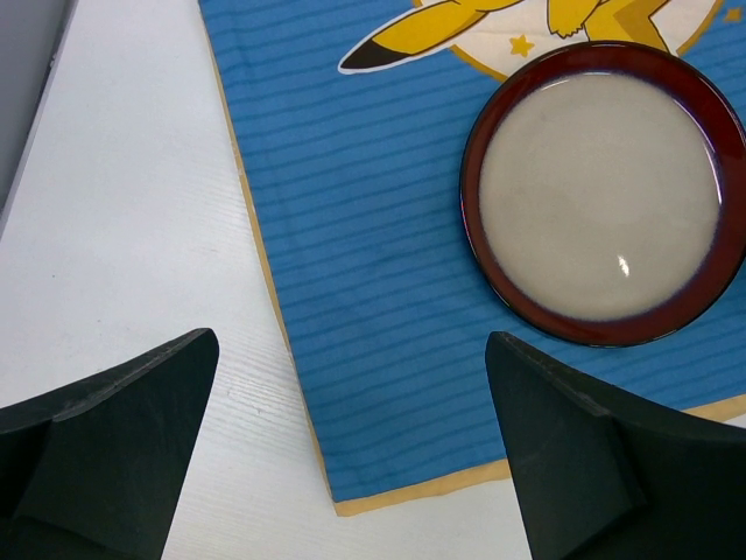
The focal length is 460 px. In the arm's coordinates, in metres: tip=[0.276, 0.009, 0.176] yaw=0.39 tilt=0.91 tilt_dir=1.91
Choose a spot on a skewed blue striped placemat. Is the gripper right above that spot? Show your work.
Skewed blue striped placemat: pixel (389, 306)
Going straight down, the gripper lands at: (344, 318)
Error right in the image ≈ 0.031 m
Error up in the image ≈ 0.009 m
Image right, in the arm's axes = (cos(yaw), sin(yaw)) = (cos(0.39), sin(0.39)) = (0.925, 0.380)
Image up, in the arm's axes = (-sin(yaw), cos(yaw)) = (-0.380, 0.925)
Move = error right · image right + error up · image up = 0.031 · (0.925, 0.380) + 0.009 · (-0.380, 0.925) = (0.025, 0.020) m
Goal = tip + move = (0.276, 0.009) + (0.025, 0.020) = (0.301, 0.029) m
Distance to move = √(0.025² + 0.020²) = 0.032 m
Lined up (within 0.02 m)? 0.032 ≥ 0.02, so no
